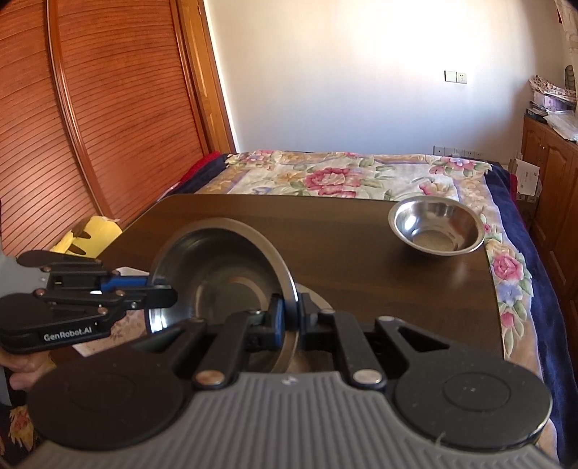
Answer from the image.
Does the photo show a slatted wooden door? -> Yes.
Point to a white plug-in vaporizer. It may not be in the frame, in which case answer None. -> None
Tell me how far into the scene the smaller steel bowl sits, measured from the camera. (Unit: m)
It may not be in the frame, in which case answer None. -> Depth: 0.34 metres.
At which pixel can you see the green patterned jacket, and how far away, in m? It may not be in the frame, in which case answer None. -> None
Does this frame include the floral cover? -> Yes.
